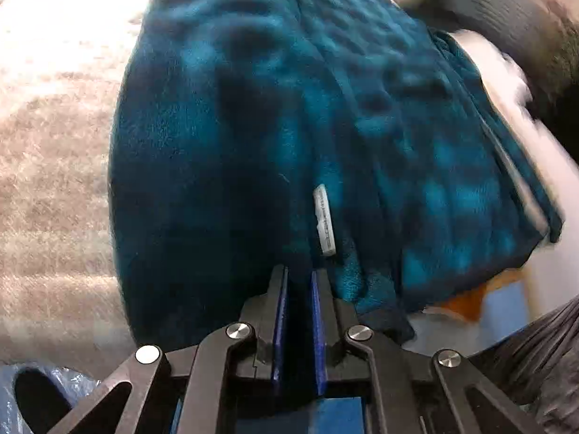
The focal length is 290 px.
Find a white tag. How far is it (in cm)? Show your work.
Position in the image: (319, 196)
Endpoints: (318, 186), (329, 256)
Span in pixels = √((329 - 318)² + (256 - 186)²) = 71 px
Real span ≈ 3.6 cm
Depth = focal length × real span / span in pixels = 290 × 3.6 / 71 = 14.7 cm
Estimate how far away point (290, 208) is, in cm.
13.9
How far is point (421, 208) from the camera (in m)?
0.192
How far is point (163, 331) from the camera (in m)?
0.104
